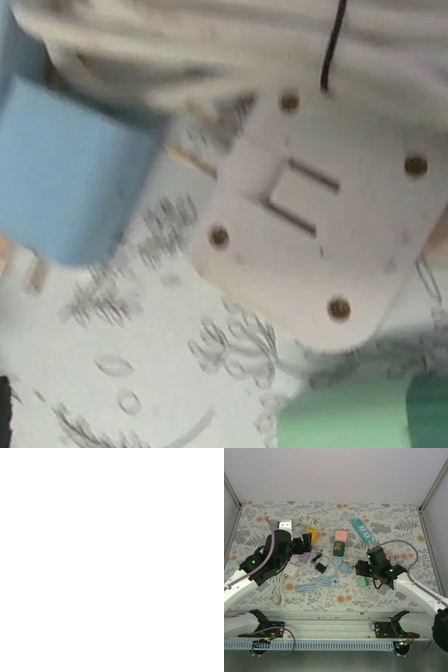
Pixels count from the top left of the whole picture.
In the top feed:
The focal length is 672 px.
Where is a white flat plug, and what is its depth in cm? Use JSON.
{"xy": [314, 219], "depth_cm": 16.9}
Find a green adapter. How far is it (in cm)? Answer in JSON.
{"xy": [380, 442], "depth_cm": 14.9}
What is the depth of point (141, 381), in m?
0.20
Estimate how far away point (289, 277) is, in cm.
17.0
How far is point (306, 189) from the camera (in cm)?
17.1
